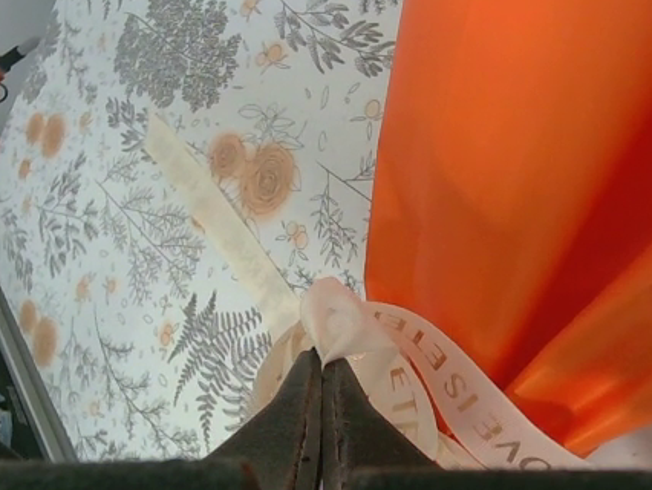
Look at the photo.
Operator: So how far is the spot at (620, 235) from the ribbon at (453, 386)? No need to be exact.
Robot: ~6 cm
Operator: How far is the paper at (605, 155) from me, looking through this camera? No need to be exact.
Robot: ~16 cm
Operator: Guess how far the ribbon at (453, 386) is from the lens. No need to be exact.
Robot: ~18 cm
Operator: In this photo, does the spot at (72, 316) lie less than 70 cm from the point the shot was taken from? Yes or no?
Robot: yes
